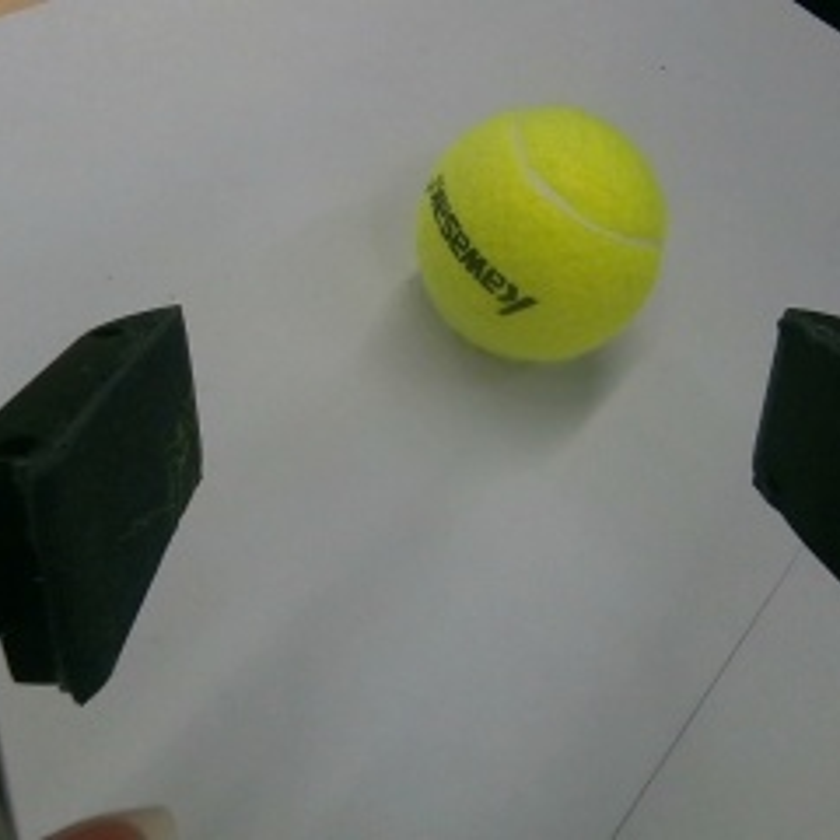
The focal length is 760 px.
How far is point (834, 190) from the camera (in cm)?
30.2
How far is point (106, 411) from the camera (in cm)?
8.1
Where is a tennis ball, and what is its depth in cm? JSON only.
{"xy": [540, 225], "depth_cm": 17.7}
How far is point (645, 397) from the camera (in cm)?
22.9
